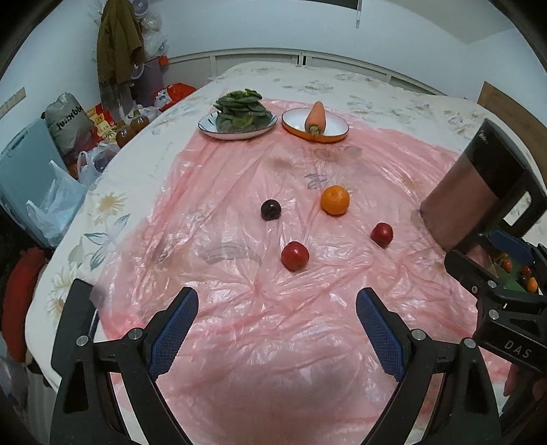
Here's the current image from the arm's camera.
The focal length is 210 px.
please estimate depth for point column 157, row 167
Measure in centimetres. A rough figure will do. 37cm.
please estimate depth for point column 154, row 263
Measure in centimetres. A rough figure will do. 23cm.
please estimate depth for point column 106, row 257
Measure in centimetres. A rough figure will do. 24cm.
